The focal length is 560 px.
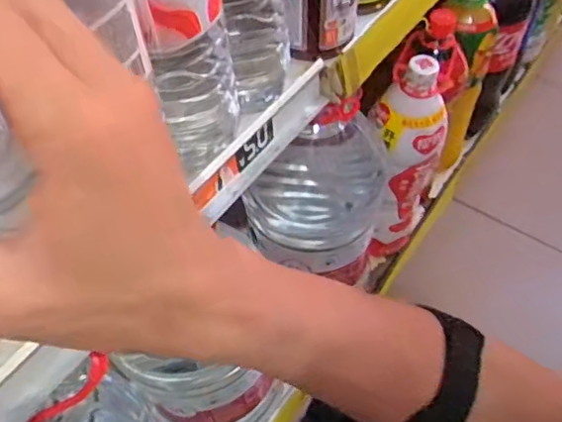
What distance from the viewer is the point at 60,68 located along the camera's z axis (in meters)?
0.163

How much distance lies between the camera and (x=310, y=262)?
0.620 metres

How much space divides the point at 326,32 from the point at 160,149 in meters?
0.289

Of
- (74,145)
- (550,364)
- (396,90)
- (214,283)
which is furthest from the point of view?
(550,364)

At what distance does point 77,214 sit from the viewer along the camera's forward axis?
0.541 ft

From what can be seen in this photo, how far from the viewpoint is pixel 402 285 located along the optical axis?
52.08 inches

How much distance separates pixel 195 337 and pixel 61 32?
4.52 inches

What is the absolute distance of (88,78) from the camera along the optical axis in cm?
17.0

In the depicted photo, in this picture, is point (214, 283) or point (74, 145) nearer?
point (74, 145)

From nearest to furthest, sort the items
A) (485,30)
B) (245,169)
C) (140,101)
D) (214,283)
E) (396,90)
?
1. (140,101)
2. (214,283)
3. (245,169)
4. (396,90)
5. (485,30)

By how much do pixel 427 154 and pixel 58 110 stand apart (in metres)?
0.512

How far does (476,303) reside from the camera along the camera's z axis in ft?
3.982

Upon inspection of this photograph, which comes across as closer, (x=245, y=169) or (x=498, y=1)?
(x=245, y=169)

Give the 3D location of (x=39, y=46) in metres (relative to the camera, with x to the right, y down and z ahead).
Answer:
(-0.069, -0.047, 0.161)

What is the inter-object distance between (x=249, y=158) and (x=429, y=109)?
263 mm

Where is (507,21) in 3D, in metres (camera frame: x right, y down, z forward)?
(0.314, -0.263, 0.780)

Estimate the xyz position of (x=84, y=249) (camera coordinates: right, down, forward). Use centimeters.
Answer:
(-5.9, 1.1, 16.8)

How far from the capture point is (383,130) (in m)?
0.613

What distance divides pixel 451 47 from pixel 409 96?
0.111 meters

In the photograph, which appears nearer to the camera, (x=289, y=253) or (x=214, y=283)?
(x=214, y=283)

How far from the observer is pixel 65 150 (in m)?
0.161

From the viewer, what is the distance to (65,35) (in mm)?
171

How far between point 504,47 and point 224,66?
56.9 centimetres
